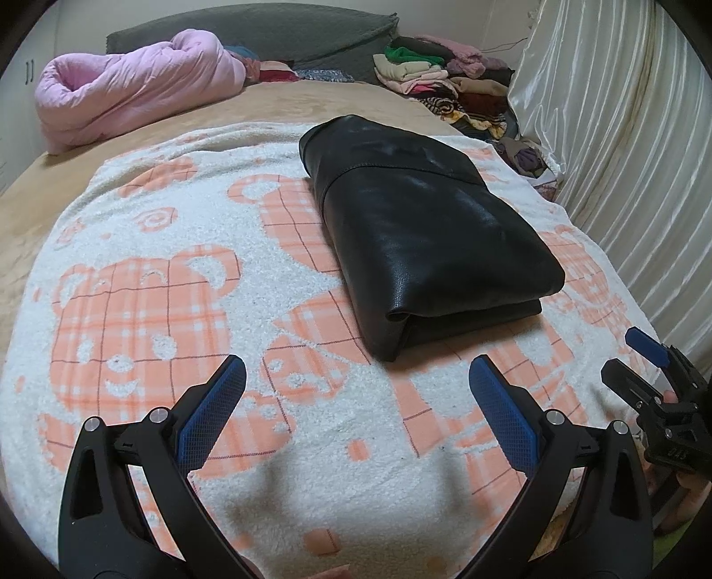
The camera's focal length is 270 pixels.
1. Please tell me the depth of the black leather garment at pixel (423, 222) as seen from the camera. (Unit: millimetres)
I'd say 194 mm.
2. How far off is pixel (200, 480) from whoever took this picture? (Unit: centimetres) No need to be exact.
The depth is 11 cm.
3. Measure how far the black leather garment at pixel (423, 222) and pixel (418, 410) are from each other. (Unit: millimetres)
About 134 mm.
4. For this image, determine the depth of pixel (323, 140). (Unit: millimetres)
Depth: 273 mm.
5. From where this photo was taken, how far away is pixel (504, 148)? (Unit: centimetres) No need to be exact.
Close to 135 cm.
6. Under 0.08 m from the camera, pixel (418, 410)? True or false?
False.
